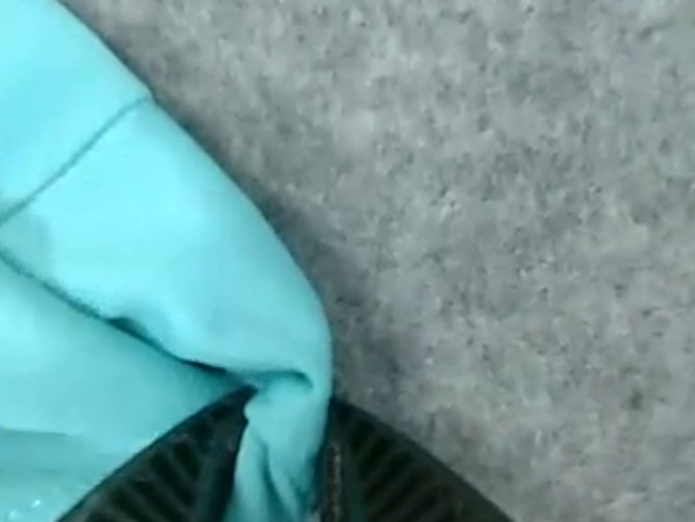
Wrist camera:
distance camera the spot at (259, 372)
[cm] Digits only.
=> 12.4
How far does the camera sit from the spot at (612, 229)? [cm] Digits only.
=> 12.8
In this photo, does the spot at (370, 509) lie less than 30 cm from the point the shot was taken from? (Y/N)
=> Y
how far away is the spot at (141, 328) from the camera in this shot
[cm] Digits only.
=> 12.5
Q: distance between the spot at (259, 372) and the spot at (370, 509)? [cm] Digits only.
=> 2.7
